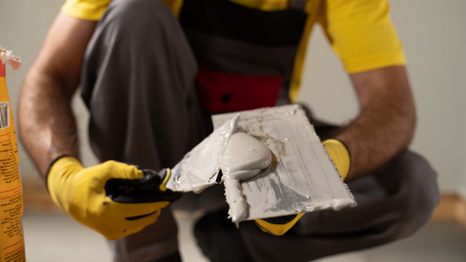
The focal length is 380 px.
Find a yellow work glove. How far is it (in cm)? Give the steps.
Pixel: (109, 195)
Opposite edges: (47, 184), (177, 198)
Size in pixels = sqrt((177 - 47)^2 + (198 - 184)^2) = 131 px
Actual size: about 14.9 cm
Depth = focal length * actual size / size in pixels = 380 * 14.9 / 131 = 43.2 cm
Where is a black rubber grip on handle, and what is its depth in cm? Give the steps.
Pixel: (140, 189)
Opposite edges: (105, 189), (181, 193)
Size in pixels = sqrt((181 - 105)^2 + (193 - 189)^2) = 76 px
Actual size: about 8.5 cm
Depth = focal length * actual size / size in pixels = 380 * 8.5 / 76 = 42.5 cm
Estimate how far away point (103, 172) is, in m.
0.43
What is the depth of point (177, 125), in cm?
52.9
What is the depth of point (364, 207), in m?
0.57
